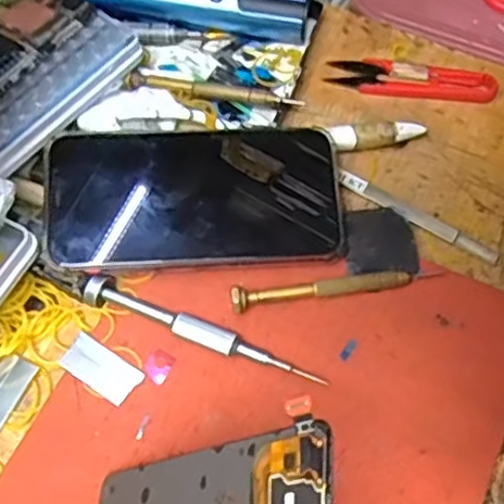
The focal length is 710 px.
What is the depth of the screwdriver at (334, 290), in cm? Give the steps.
Edge pixels: (229, 294), (444, 274)
Actual size parallel to the image plane ≈ 11.0 cm
Size in the image = √((444 - 229)² + (294 - 274)²) = 216 px
Depth = focal length × actual size / size in the image = 710 × 11.0 / 216 = 36.2 cm
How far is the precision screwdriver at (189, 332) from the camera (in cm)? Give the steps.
Edge pixels: (81, 288), (327, 382)
Actual size parallel to the image plane ≈ 12.9 cm
Size in the image = √((327 - 81)² + (382 - 288)²) = 263 px
Depth = focal length × actual size / size in the image = 710 × 12.9 / 263 = 34.8 cm
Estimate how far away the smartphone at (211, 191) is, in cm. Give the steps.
Edge pixels: (44, 202), (339, 194)
Actual size parallel to the image plane ≈ 15.3 cm
Size in the image = √((339 - 44)² + (202 - 194)²) = 295 px
Depth = focal length × actual size / size in the image = 710 × 15.3 / 295 = 36.8 cm
